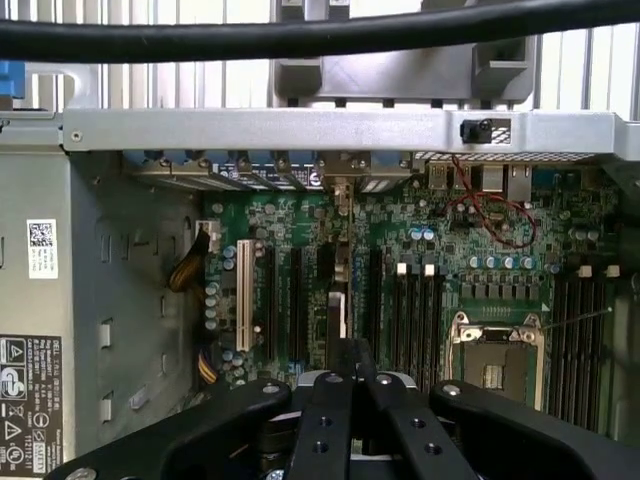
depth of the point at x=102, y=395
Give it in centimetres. Looks like 19.4 centimetres.
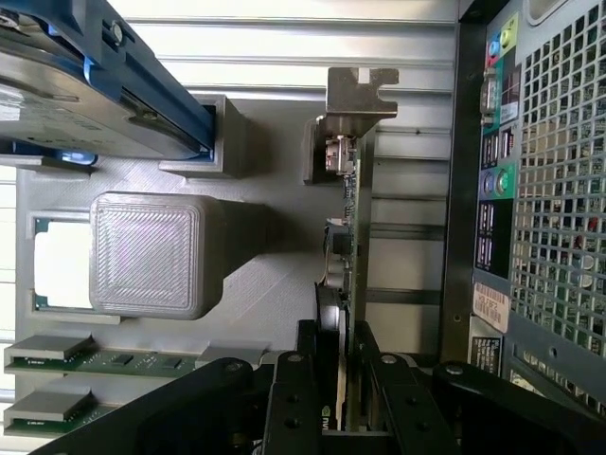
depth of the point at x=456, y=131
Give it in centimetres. Looks like 20.3 centimetres.
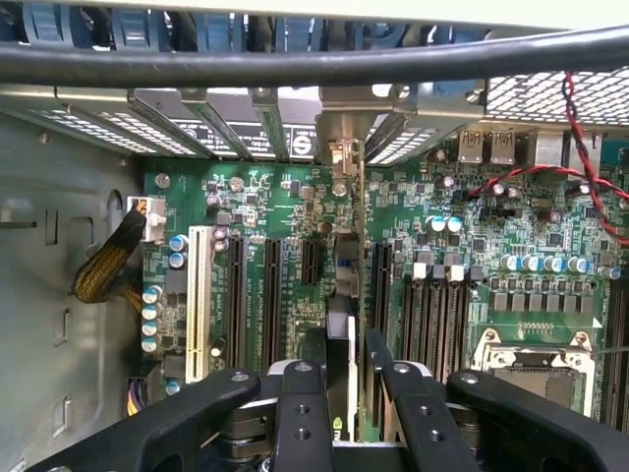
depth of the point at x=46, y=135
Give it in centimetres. Looks like 14.5 centimetres.
